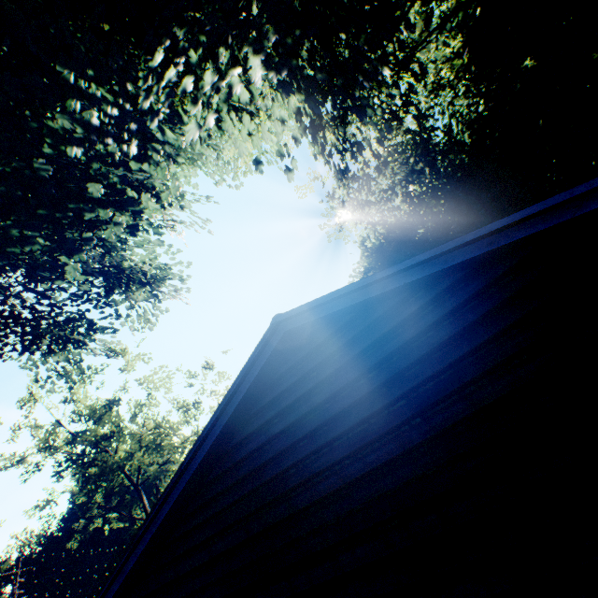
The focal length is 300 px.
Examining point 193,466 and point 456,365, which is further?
point 193,466

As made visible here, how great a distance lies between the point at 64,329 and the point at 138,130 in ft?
39.9

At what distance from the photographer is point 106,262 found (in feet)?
63.1

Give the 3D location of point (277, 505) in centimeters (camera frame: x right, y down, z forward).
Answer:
(-27, 266, 384)

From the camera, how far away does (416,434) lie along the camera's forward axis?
3.10 metres

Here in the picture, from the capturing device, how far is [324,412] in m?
3.82

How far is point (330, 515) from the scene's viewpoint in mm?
3398

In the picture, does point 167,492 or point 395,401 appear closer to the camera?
point 395,401

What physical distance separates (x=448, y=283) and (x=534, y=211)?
1061 millimetres

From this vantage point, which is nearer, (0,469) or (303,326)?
(303,326)

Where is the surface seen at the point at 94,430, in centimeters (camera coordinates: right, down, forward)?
(-1326, 853, 1942)

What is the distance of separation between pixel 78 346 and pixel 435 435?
69.2 ft

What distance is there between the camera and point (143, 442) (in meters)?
19.0

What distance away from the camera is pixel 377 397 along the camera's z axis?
11.3 ft

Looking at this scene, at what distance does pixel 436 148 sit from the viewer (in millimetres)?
9656

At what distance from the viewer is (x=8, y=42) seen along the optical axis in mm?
11445

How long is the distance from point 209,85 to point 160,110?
1.13 metres

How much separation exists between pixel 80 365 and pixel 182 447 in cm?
811

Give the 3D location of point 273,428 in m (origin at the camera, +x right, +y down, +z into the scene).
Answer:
(-0.36, 1.84, 4.25)

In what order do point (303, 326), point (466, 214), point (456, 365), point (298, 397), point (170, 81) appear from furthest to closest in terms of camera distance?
point (466, 214), point (170, 81), point (298, 397), point (303, 326), point (456, 365)

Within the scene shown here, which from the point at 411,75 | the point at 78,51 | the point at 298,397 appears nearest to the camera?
the point at 298,397

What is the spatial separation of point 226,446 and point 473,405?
3535 mm

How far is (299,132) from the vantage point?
8094 millimetres
